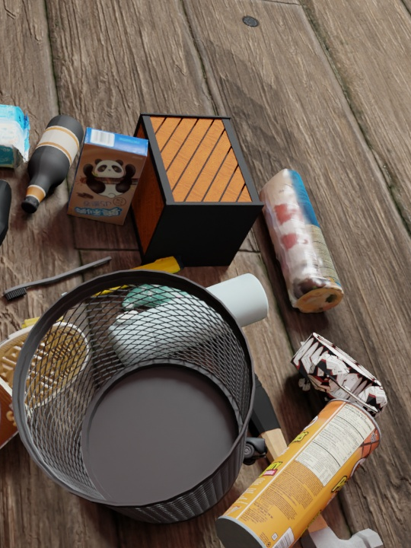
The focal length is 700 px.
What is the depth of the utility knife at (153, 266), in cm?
96.8
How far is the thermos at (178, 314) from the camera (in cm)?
90.4
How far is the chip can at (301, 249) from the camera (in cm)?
106.0
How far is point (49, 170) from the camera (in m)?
1.01
